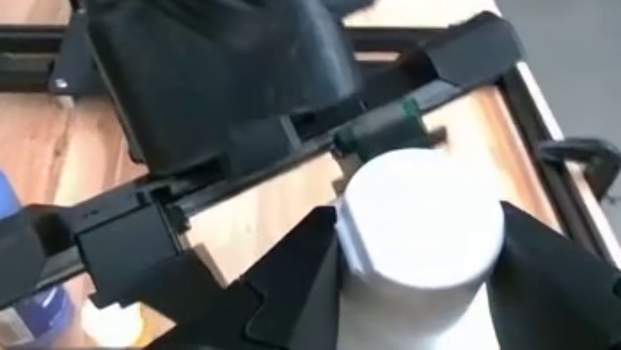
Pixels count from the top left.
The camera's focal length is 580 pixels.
(1) Less than 30 cm between the lens and the surface at 135,86?
Solution: Yes
(2) Less than 90 cm between the lens and the surface at 586,206?
Solution: Yes
(3) Less than 100 cm between the lens and the surface at 552,2?
Solution: No
(4) Less than 29 cm between the lens and the surface at 332,173?
Solution: No
(5) Less than 16 cm between the lens and the surface at 332,7?
Solution: Yes
(6) Less than 90 cm between the lens and the surface at 57,299?
Solution: Yes
